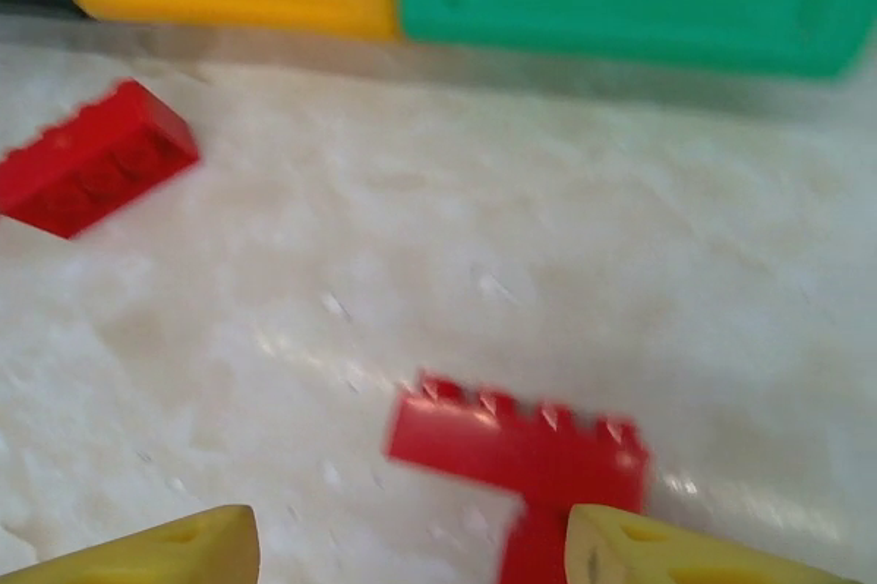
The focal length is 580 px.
Which of the image's two halves, left or right, should you print if you want the red lego @ 126,142 in the print? Answer: left
If this photo were printed and then turned round through a full circle, which side would the red lego @ 126,142 be on, left or right? Answer: left
